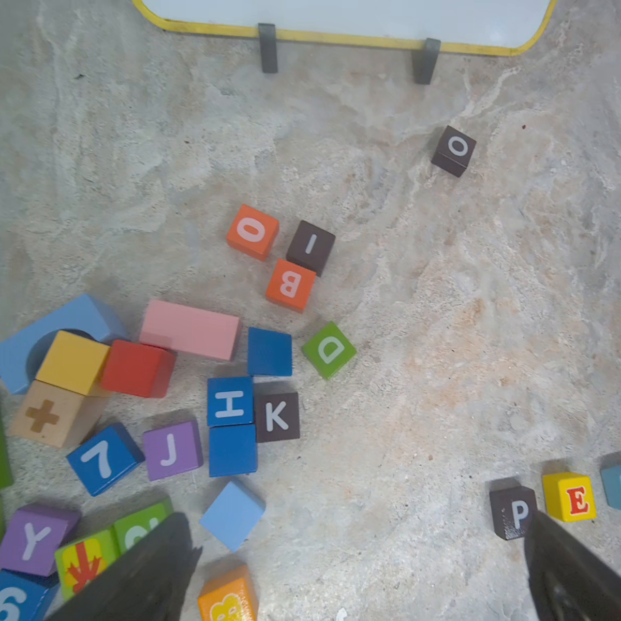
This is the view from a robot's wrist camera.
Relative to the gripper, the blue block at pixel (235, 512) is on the left.
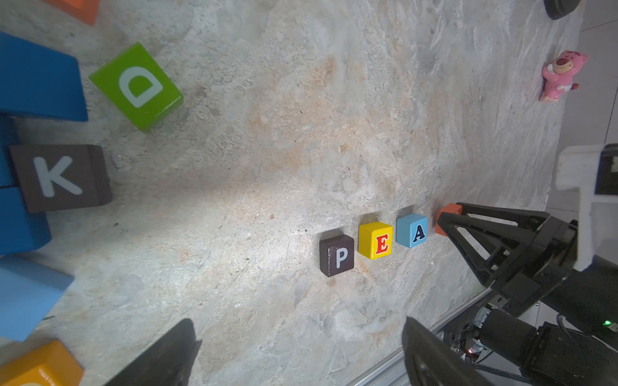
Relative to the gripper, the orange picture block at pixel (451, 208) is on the right.
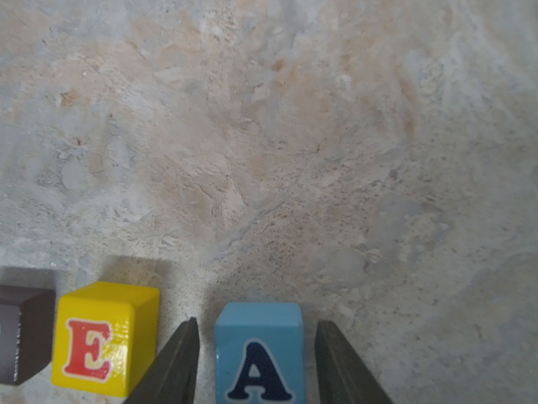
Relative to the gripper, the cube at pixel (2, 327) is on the left.
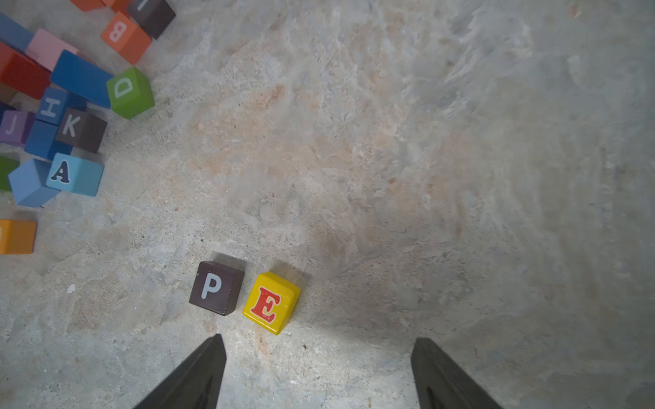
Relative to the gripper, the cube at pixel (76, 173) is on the left.
